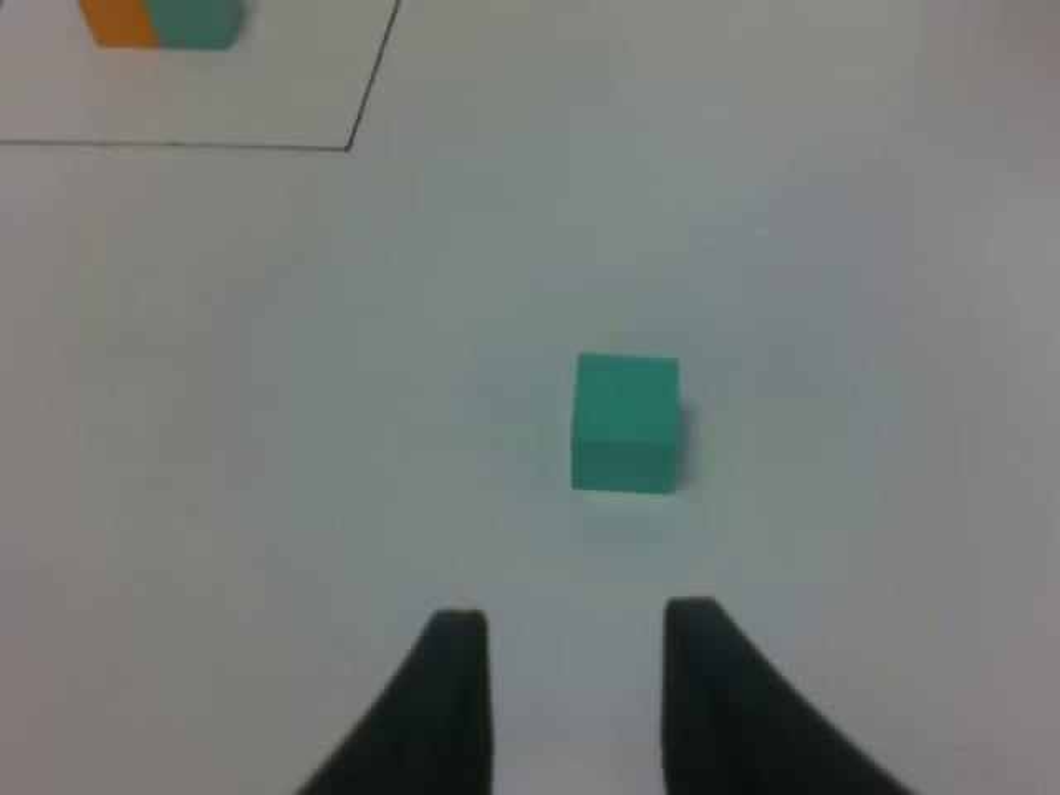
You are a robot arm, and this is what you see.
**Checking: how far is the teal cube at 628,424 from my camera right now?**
38.0 cm.

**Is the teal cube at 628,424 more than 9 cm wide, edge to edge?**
No.

